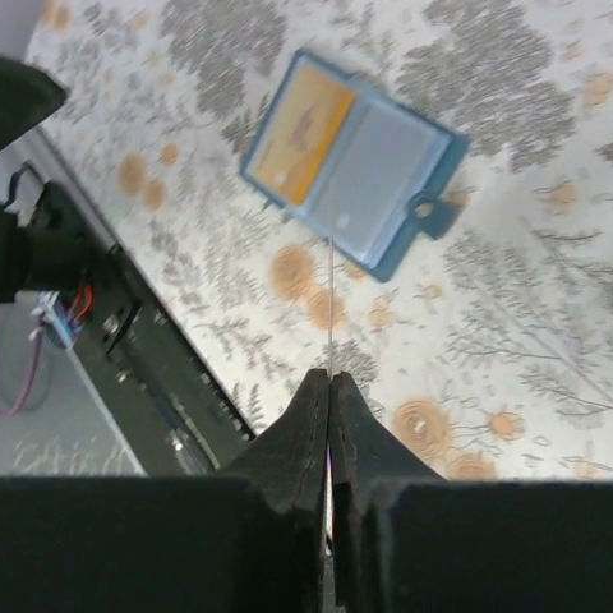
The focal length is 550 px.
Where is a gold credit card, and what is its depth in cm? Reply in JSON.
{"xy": [316, 101], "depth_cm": 38.0}
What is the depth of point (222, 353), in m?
0.446
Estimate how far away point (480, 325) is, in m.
0.328
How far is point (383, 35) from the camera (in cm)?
36.4
